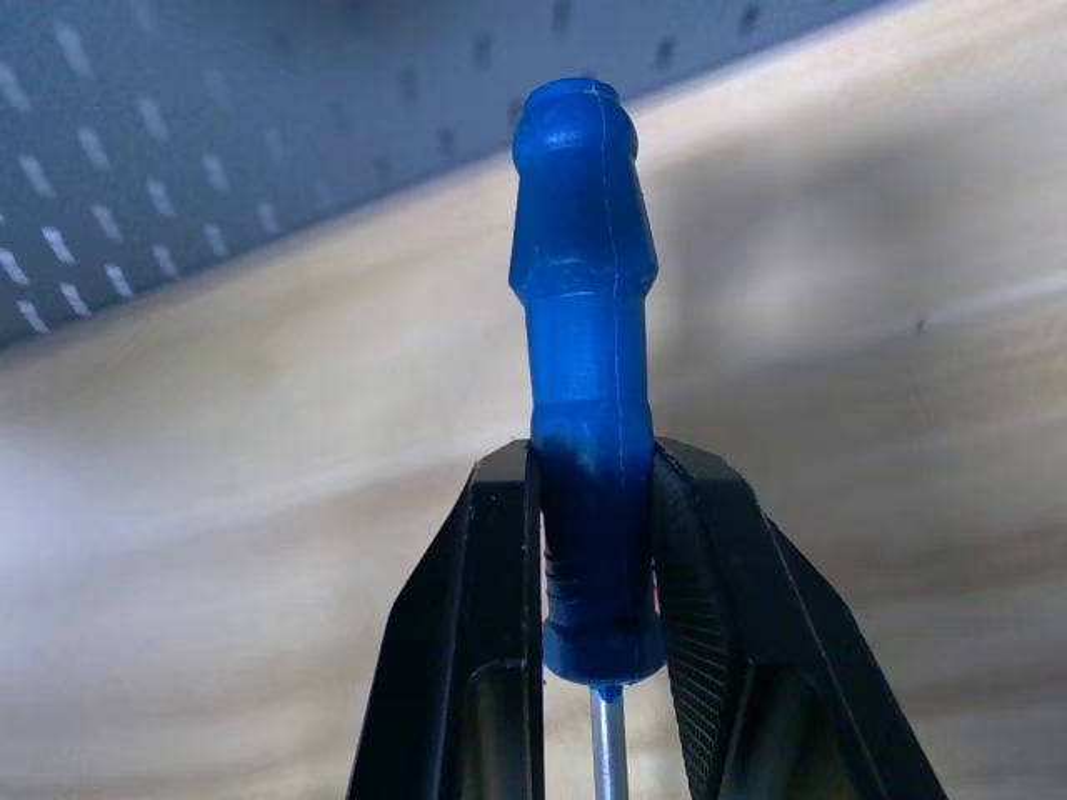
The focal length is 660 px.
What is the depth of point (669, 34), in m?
0.202
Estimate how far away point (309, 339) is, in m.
0.234
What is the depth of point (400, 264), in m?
0.231
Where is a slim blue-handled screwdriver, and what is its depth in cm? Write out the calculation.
Position in the image: (584, 349)
Edge pixels: (530, 440), (651, 438)
Size in the image = √((651 - 530)² + (440 - 438)²) = 121 px
Actual size ≈ 1.7 cm
Depth = focal length · actual size / size in the image = 660 · 1.7 / 121 = 9.3 cm
